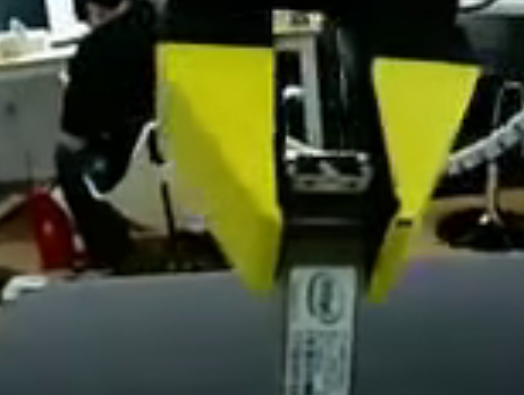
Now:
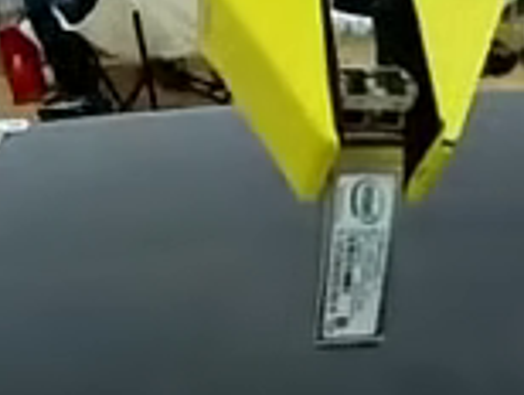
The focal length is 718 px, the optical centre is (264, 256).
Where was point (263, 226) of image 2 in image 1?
[274, 389]
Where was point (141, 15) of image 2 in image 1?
[169, 187]
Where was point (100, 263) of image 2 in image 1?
out of view
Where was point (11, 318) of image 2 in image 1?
out of view
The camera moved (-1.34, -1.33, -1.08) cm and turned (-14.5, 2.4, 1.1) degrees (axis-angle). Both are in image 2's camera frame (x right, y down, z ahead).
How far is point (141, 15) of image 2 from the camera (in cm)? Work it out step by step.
Match in image 1: (169, 187)
Lens distortion: too large to triangulate
Depth by eye ≈ 160.1 cm
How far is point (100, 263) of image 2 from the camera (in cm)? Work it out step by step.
Match in image 1: out of view, so can't triangulate
Depth by eye ≈ 52.7 cm
